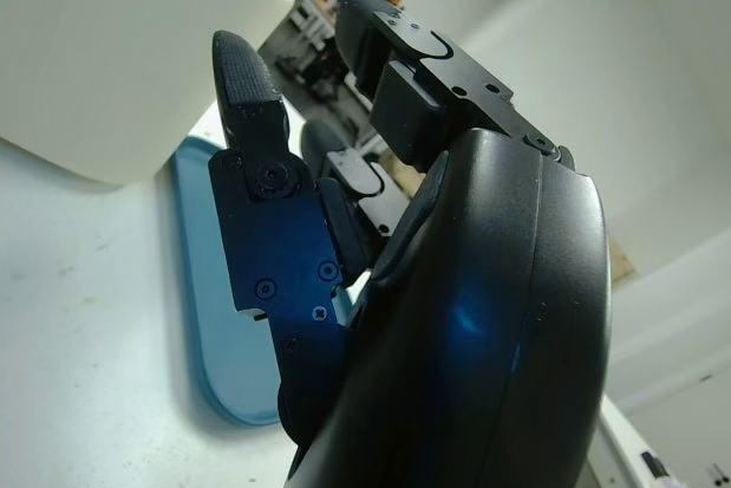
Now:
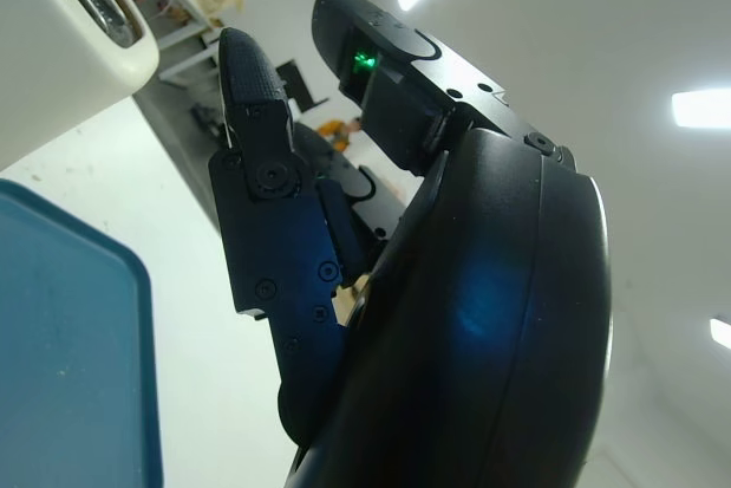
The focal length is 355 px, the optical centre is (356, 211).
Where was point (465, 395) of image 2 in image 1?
on the gripper
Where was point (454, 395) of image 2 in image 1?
on the gripper
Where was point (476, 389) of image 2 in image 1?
on the gripper
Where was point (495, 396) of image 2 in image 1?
on the gripper
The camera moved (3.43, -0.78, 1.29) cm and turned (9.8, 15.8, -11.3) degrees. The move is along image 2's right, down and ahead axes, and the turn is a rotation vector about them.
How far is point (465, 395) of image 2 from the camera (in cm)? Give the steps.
Same point in image 1: it moves with the camera, so can't triangulate
Depth: about 5.1 cm
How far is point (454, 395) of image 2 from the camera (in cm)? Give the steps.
Same point in image 1: it moves with the camera, so can't triangulate
Depth: about 5.1 cm
